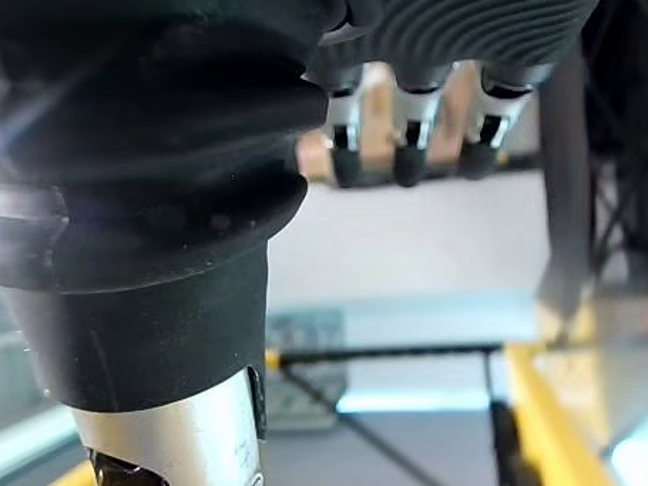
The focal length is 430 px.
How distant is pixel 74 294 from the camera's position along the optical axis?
6.5cm

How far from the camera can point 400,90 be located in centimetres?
13.0

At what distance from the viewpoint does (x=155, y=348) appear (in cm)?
7.2

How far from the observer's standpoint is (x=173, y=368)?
74 millimetres

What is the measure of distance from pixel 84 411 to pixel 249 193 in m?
0.05

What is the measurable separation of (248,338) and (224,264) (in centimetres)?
1.9

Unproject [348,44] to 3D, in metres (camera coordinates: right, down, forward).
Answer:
(0.005, -0.041, 0.088)

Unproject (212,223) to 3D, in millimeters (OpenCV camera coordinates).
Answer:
(-16, -3, 62)

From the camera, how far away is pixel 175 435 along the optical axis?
0.08 metres

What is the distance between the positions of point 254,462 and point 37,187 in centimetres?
6.8

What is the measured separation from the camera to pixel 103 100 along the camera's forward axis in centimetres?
4.8

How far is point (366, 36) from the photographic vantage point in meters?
0.08

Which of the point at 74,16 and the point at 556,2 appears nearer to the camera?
the point at 74,16

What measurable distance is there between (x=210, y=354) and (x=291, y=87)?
0.05 meters

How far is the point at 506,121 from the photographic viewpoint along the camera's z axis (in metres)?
0.14

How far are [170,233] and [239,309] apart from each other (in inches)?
0.89

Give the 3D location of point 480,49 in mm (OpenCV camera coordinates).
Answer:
(35, -43, 93)

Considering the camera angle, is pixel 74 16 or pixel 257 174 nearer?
pixel 74 16

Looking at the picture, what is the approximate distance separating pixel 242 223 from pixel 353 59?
5.4 cm

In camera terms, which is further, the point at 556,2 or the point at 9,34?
the point at 556,2

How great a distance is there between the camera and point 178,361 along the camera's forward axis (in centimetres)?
7.4
